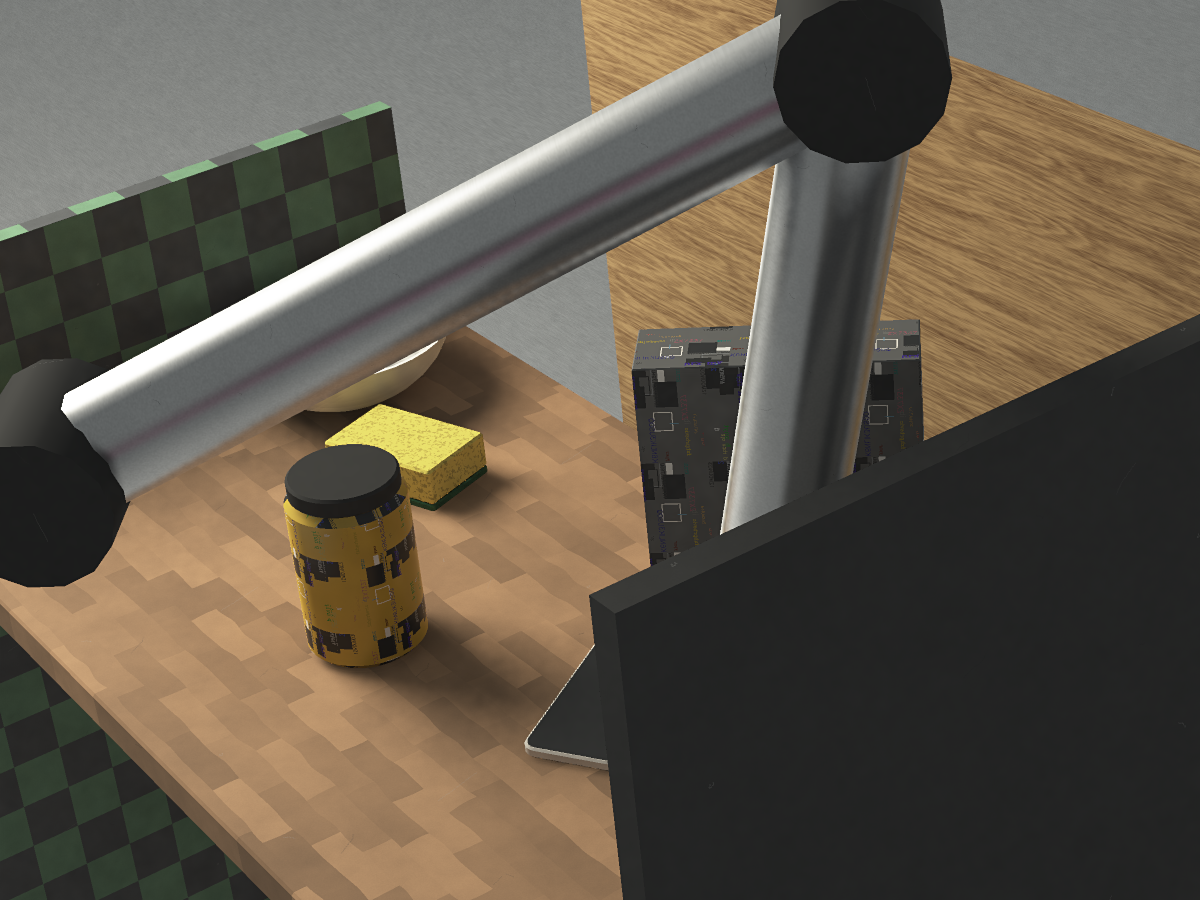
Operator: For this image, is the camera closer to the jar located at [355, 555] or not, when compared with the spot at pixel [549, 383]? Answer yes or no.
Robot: yes
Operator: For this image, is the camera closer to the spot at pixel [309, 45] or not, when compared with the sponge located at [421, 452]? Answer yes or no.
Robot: no
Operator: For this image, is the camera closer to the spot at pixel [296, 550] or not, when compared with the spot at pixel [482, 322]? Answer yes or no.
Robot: yes
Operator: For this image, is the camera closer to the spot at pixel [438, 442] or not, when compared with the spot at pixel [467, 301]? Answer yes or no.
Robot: no
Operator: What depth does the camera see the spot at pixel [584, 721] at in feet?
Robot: 6.0 feet
